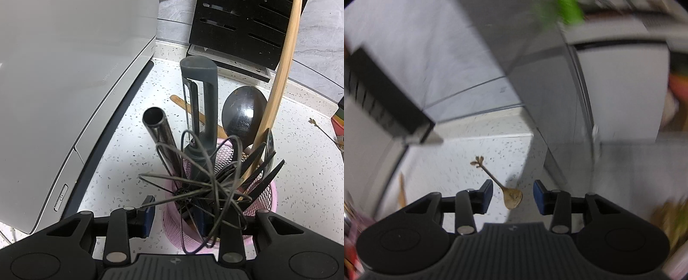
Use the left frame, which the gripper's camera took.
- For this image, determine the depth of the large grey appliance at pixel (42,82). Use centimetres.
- 11.0 centimetres from the camera.
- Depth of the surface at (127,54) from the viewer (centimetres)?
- About 25.3 centimetres from the camera.
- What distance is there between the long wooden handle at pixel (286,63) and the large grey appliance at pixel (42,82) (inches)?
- Roughly 6.5 inches in a straight line.
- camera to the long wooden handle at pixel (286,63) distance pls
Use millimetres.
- 110 millimetres from the camera.
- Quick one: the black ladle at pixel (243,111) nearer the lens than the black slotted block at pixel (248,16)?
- yes
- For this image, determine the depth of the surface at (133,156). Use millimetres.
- About 261 millimetres.
